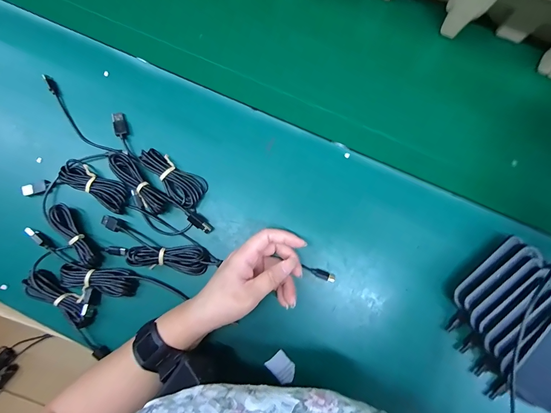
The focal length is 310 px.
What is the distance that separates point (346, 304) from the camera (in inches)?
14.33

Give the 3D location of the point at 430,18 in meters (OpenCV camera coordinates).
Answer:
(0.199, -0.242, 0.400)

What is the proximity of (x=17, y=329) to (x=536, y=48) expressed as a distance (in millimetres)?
992

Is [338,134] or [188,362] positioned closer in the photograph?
[188,362]

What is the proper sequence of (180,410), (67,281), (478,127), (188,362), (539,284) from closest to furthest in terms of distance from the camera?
1. (180,410)
2. (188,362)
3. (539,284)
4. (67,281)
5. (478,127)

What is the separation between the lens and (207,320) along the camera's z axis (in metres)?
0.30

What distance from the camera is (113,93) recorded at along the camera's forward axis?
0.40 metres

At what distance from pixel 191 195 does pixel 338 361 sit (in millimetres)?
259

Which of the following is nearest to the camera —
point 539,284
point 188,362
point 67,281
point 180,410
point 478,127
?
point 180,410

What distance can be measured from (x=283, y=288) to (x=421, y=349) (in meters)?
0.17

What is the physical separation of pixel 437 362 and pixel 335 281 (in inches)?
5.55

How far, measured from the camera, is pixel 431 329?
354 mm

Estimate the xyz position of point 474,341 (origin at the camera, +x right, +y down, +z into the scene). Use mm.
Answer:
(220, 149, 343)

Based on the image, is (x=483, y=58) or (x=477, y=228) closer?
(x=477, y=228)

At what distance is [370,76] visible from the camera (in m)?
0.44

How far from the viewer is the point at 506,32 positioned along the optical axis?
1.227 feet

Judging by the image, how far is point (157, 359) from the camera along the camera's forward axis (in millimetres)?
308

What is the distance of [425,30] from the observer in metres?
0.41

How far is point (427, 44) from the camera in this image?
41.1cm

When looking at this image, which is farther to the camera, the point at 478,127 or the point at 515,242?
the point at 478,127

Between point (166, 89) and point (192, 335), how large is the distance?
0.30m

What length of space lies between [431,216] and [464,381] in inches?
7.28

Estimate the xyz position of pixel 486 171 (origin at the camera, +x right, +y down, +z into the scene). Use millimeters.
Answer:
(277, -46, 407)
